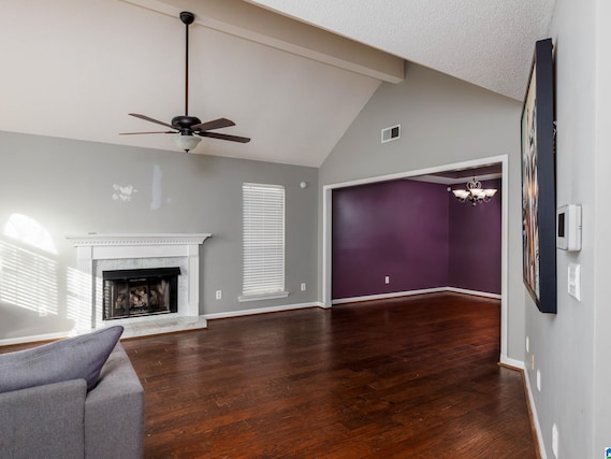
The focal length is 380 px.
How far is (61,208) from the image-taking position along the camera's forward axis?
470 centimetres

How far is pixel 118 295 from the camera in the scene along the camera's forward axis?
5.12 meters

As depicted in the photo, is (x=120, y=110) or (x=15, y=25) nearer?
(x=15, y=25)

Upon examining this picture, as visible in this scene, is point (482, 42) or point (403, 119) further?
point (403, 119)

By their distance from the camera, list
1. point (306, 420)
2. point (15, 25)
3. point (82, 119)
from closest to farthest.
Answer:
point (306, 420) < point (15, 25) < point (82, 119)

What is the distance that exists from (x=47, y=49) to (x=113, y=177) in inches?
69.3

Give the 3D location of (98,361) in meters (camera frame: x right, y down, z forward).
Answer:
(-0.89, 0.57, 1.58)

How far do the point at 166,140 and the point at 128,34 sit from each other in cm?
165

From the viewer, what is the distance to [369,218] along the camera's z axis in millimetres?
7548

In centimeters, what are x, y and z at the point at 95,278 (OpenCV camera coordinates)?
(-280, 66, 490)

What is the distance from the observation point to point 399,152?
5.20 m

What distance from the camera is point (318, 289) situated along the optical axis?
6.93 metres

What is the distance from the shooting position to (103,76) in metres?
4.12

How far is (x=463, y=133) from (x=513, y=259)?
1513 mm

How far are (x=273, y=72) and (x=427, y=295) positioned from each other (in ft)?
18.7

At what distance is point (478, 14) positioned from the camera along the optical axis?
192 cm

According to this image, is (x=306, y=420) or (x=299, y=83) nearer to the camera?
(x=306, y=420)

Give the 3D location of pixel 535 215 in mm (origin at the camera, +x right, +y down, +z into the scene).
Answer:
(1220, -74, 2052)

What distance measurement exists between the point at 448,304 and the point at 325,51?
5.09 m

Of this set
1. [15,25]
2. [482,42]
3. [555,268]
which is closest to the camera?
[555,268]

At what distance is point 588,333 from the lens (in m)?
1.19

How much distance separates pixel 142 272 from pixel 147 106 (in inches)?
87.9

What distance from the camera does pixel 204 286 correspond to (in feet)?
18.9
